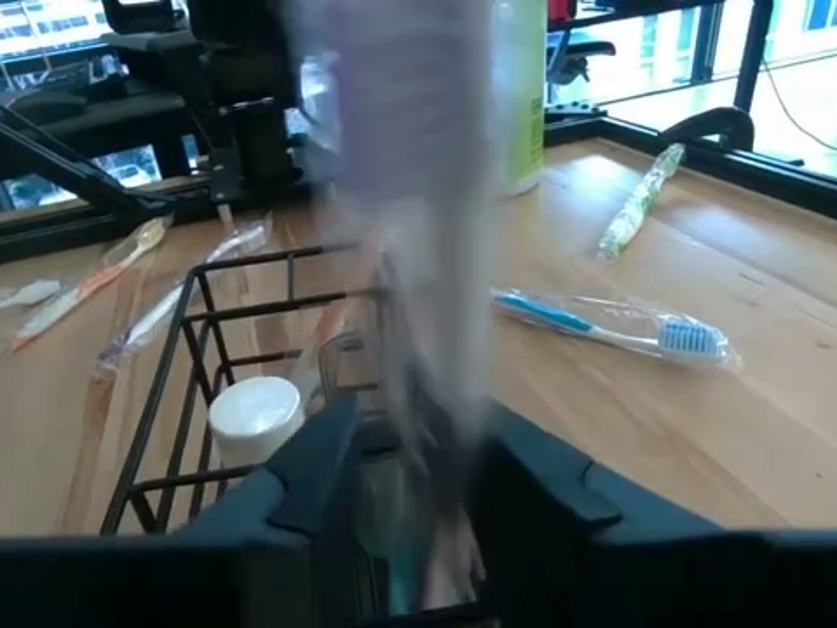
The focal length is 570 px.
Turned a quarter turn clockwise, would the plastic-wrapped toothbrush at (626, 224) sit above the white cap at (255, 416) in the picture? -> no
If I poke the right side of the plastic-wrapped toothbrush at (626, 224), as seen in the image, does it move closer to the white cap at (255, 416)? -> yes
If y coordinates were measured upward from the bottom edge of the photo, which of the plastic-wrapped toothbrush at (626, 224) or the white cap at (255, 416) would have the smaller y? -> the white cap
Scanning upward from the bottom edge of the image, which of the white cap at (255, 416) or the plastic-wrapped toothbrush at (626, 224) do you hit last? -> the plastic-wrapped toothbrush
